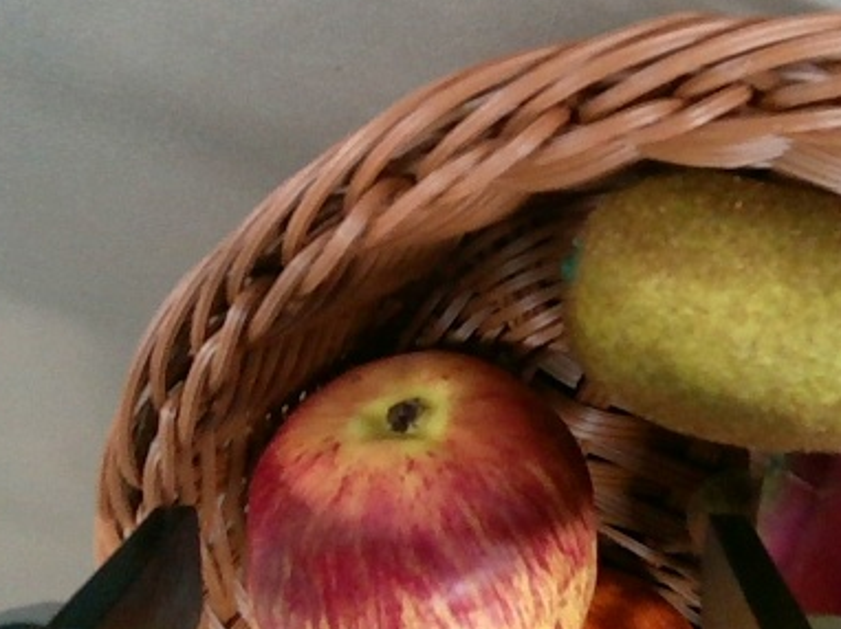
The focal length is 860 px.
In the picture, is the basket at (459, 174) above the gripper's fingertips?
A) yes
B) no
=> A) yes
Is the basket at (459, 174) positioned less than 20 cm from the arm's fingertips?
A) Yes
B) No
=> A) Yes
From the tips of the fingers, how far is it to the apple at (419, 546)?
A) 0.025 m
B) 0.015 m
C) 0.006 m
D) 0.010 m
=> A) 0.025 m
